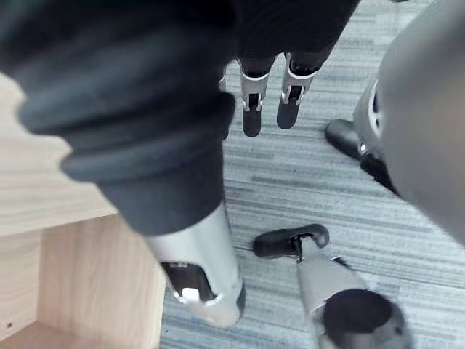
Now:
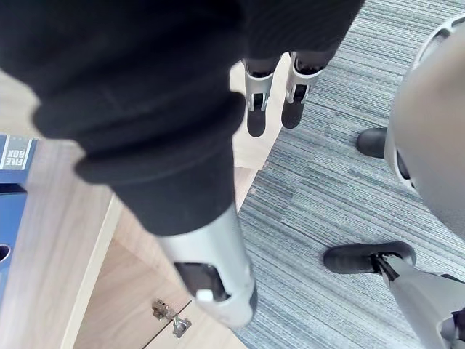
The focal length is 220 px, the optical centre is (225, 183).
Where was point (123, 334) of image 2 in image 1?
out of view
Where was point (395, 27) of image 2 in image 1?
hidden
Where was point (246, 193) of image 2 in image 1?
hidden
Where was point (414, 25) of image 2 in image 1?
hidden
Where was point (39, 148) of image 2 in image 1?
out of view
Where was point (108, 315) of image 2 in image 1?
out of view
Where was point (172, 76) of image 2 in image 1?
on the gripper
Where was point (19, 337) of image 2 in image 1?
out of view
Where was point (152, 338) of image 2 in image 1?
out of view
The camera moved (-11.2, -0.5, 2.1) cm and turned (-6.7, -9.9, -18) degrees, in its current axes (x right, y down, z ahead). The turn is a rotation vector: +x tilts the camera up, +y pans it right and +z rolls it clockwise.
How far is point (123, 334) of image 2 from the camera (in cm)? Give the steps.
Match in image 1: out of view, so can't triangulate
Estimated depth ≈ 43.6 cm
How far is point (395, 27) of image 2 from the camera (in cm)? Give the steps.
Match in image 1: hidden, so can't triangulate
Estimated depth ≈ 49.7 cm
